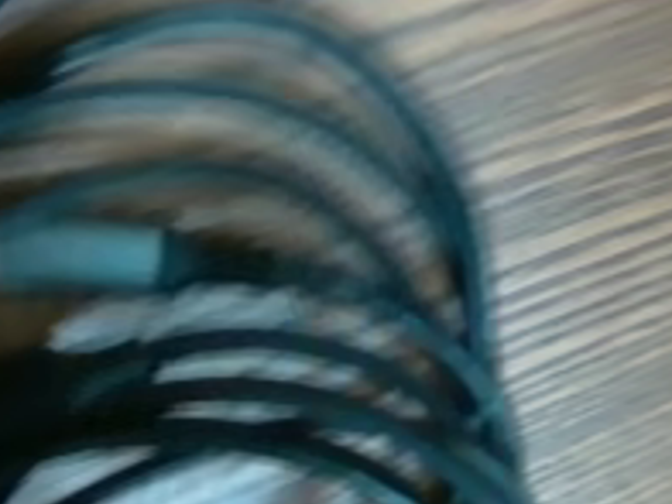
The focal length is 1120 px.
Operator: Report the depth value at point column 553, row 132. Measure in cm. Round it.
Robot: 17 centimetres
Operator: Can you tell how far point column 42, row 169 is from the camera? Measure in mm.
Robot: 155 millimetres
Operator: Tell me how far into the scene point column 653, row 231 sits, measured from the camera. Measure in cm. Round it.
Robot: 19 centimetres
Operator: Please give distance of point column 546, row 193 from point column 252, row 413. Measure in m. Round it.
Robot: 0.06 metres
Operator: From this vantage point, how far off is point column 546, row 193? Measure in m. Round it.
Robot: 0.18 metres
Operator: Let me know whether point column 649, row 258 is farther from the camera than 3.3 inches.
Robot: yes
